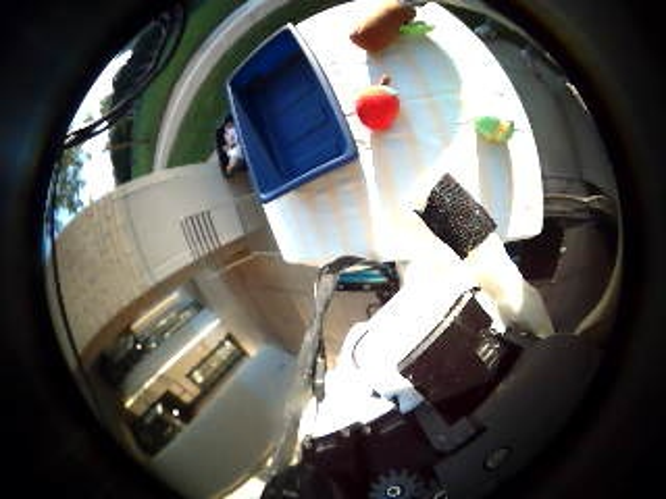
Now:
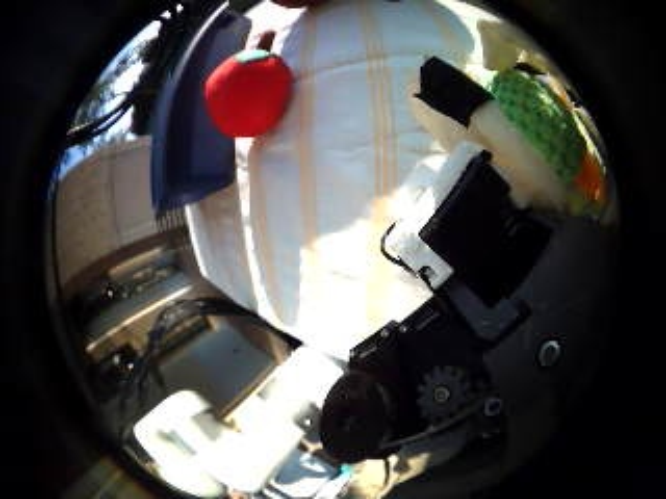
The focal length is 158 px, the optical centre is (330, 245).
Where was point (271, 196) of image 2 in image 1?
[393, 159]
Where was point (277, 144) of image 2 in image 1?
[392, 133]
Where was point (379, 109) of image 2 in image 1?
[437, 118]
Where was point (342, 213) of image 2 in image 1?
[433, 158]
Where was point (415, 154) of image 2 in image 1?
[453, 133]
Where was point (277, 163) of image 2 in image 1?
[394, 142]
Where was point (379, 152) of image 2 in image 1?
[441, 134]
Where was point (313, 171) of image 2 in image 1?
[416, 143]
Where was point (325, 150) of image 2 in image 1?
[420, 135]
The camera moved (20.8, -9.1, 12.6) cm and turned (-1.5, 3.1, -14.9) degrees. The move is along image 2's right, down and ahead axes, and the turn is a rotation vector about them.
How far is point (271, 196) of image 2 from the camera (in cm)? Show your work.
In image 1: (393, 159)
Lens distortion: too large to triangulate
Estimated depth: about 15.1 cm
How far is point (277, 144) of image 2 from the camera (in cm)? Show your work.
In image 1: (392, 133)
Lens distortion: too large to triangulate
Estimated depth: about 12.8 cm
